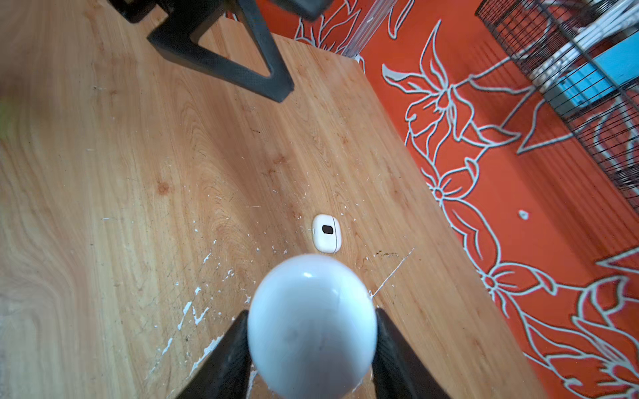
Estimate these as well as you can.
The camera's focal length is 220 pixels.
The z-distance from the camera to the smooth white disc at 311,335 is 77 mm.
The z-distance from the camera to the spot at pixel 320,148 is 437 mm.
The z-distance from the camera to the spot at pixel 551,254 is 471 mm.
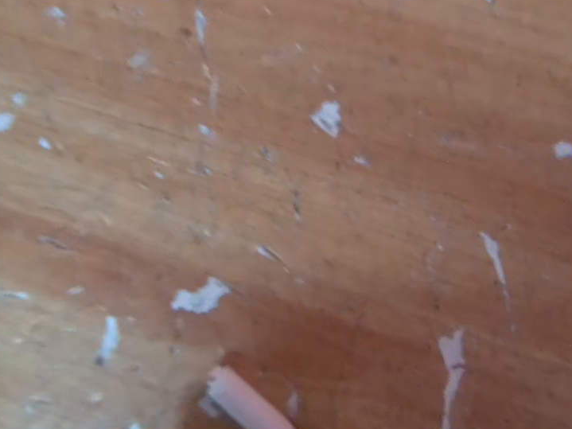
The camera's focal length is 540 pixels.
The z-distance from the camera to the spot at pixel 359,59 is 118 mm.
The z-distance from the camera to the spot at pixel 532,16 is 119 mm.
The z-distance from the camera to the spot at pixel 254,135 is 116 mm.
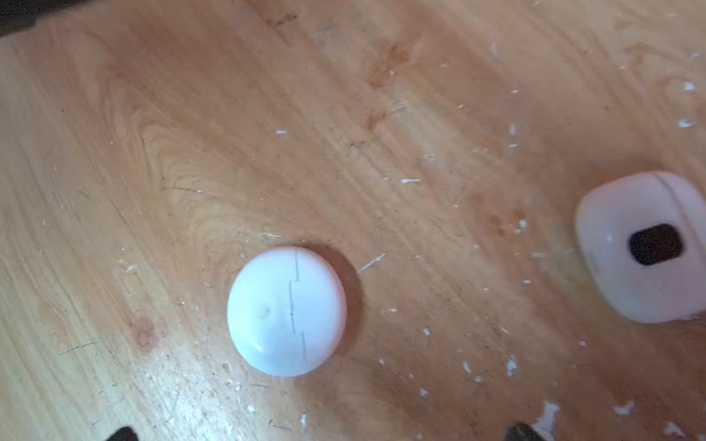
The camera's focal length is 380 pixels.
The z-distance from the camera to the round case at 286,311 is 150 mm.
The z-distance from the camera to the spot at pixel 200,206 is 180 mm.
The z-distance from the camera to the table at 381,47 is 197 mm.
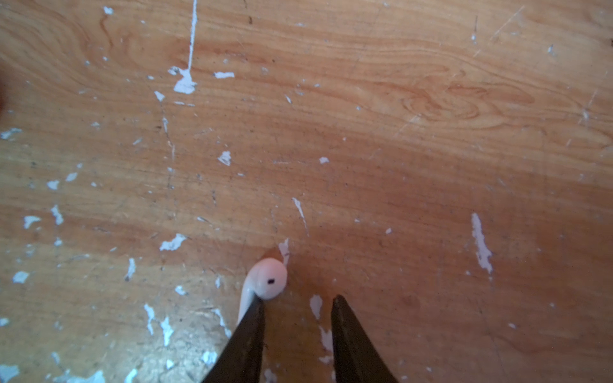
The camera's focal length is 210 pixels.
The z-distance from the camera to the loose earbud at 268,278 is 97 mm.
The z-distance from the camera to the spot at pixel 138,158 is 106 mm.
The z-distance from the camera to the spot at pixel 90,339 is 93 mm.
